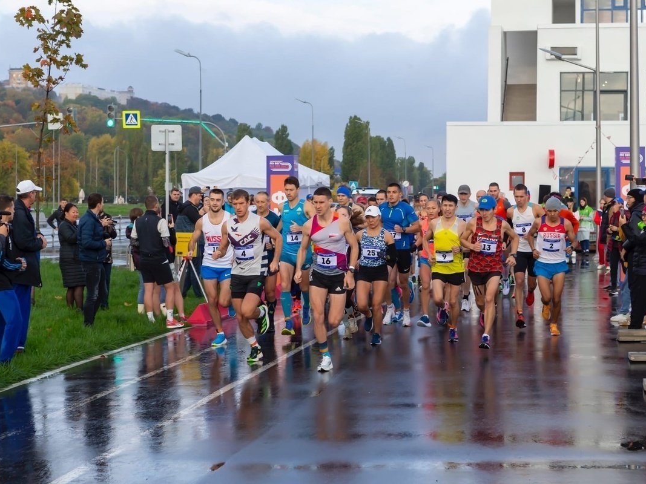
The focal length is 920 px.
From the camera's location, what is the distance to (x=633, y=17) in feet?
71.2

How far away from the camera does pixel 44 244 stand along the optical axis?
38.4ft

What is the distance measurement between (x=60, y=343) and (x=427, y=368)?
495 centimetres

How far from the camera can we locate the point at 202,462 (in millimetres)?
6773

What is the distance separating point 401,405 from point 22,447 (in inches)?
131

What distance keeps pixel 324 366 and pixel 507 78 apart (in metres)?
43.7

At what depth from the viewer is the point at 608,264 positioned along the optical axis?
25.5 meters

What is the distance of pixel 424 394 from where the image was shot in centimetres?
905

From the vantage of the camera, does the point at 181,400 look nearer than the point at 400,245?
Yes

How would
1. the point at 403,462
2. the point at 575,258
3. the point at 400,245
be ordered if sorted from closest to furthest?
1. the point at 403,462
2. the point at 400,245
3. the point at 575,258

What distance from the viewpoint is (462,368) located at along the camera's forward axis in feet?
34.5

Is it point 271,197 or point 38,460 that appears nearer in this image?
point 38,460

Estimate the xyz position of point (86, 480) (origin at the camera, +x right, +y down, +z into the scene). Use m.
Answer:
(-1.63, 1.65, 6.41)

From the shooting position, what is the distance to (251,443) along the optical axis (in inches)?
287

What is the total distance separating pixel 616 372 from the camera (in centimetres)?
1013

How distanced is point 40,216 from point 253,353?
68.7 m

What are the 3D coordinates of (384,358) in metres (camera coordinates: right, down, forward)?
(0.75, 1.42, 11.27)

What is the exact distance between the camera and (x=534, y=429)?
24.6ft

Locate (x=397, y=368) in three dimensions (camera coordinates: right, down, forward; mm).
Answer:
(849, 1446, 10519)

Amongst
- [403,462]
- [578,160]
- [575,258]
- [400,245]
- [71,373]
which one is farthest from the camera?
[578,160]

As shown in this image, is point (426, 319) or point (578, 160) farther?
point (578, 160)

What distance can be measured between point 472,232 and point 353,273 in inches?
68.4

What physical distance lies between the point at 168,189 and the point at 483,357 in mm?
9441
